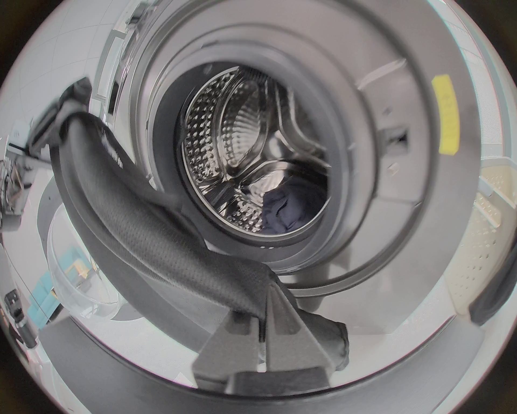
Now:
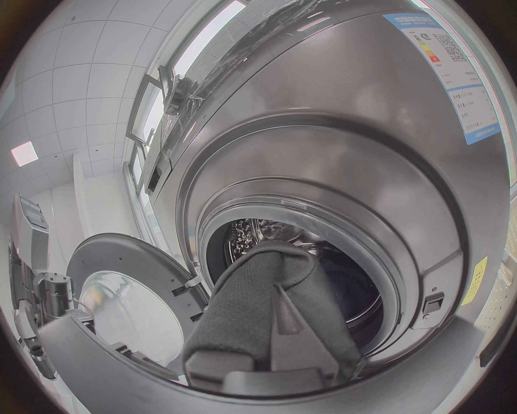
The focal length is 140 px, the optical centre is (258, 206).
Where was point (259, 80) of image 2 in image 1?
out of view
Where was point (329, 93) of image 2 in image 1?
out of view
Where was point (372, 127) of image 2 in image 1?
out of view
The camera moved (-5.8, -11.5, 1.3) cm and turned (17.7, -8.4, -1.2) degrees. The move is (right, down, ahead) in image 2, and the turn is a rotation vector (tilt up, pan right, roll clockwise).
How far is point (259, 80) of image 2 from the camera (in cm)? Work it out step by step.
In image 1: out of view, so can't triangulate
Depth by eye ≈ 9.5 cm
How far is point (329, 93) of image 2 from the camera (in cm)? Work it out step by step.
In image 1: out of view, so can't triangulate
Depth by eye ≈ 7.3 cm
